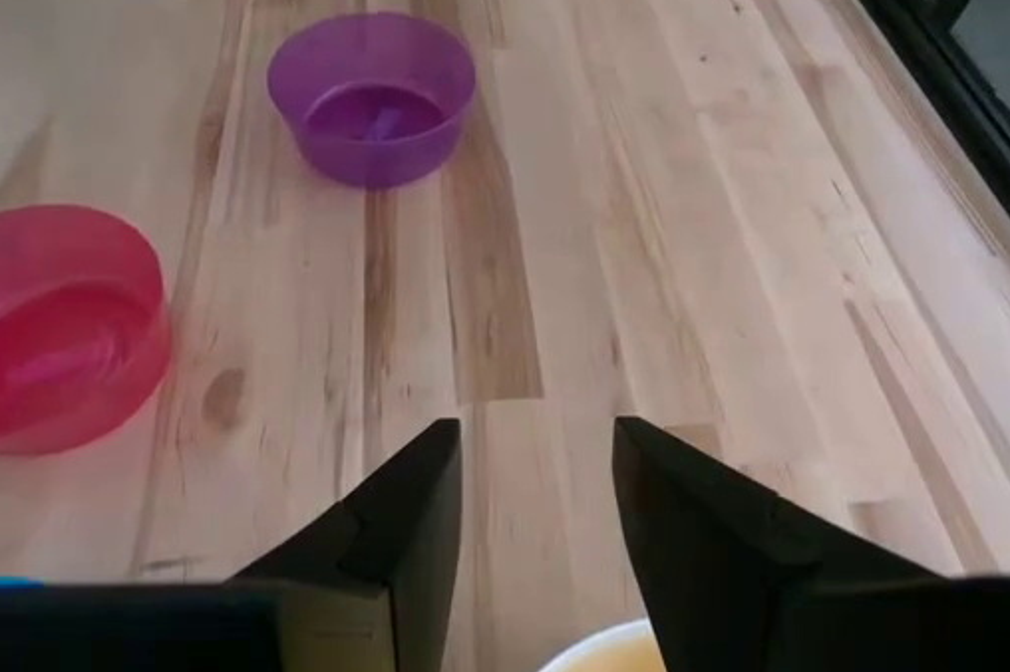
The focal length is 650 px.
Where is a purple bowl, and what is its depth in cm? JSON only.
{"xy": [374, 78], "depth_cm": 42.5}
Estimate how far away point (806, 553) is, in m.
0.062
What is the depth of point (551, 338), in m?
0.336
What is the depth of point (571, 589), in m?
0.271
